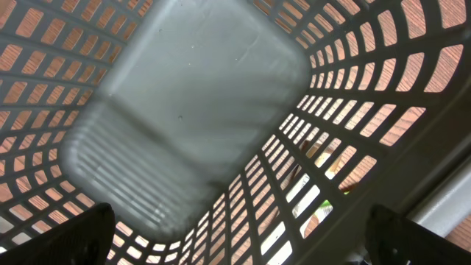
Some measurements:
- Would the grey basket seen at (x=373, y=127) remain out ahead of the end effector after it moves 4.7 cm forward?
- yes
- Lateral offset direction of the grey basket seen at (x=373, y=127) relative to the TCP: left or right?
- right
